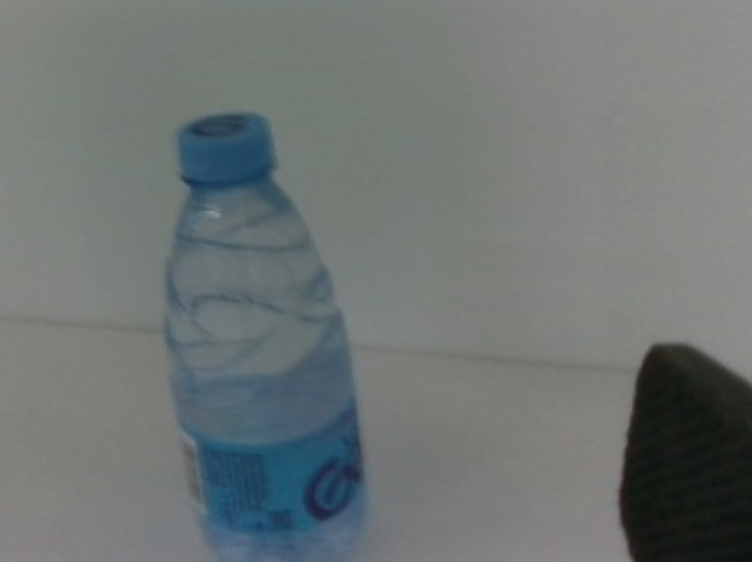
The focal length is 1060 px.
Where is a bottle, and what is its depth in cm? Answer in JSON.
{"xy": [263, 354], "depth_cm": 35.7}
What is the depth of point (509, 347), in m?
0.503
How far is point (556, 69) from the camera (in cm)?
44.4
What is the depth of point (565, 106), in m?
0.449
